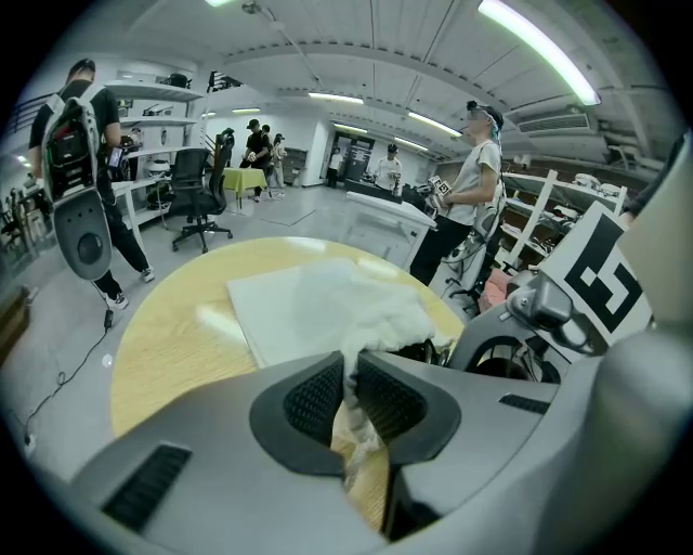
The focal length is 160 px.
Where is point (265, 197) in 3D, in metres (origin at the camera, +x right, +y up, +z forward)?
(-1.901, 1.777, 3.404)

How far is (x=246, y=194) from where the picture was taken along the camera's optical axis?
3365mm

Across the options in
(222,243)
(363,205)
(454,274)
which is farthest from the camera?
(454,274)

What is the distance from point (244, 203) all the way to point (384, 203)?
10.201 ft

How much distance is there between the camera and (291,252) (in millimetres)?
389

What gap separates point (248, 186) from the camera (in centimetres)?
246.5

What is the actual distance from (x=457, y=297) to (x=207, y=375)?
240.2 cm

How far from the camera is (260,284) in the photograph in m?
0.27

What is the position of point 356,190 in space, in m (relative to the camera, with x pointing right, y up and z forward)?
(0.068, 0.615, 1.129)

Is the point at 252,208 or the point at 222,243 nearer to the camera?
the point at 222,243

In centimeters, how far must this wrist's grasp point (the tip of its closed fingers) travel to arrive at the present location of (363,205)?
102.1

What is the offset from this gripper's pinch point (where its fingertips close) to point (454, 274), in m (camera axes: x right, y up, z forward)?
(1.777, 0.040, 2.361)

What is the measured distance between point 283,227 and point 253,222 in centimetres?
46.4

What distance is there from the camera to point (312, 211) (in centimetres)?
320.1

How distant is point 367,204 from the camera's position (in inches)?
38.93

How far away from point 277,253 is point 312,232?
2.15 meters

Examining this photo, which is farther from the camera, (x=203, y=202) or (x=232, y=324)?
(x=203, y=202)

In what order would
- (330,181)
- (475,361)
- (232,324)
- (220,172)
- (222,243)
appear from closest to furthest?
(475,361)
(232,324)
(220,172)
(222,243)
(330,181)

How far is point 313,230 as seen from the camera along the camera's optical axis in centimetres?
246.8

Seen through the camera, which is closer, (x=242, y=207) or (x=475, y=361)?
(x=475, y=361)

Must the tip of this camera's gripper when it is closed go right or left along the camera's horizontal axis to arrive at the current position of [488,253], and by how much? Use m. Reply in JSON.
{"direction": "right", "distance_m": 1.910}

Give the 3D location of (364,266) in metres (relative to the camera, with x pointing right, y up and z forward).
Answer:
(0.045, 0.021, 0.432)

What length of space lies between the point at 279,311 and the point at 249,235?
6.885ft

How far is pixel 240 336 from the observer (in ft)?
0.64

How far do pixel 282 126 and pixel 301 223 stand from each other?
4.69m

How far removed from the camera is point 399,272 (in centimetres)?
45.2

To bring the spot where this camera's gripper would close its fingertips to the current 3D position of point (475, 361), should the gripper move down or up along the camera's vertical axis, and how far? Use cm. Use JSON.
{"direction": "down", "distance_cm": 2.9}
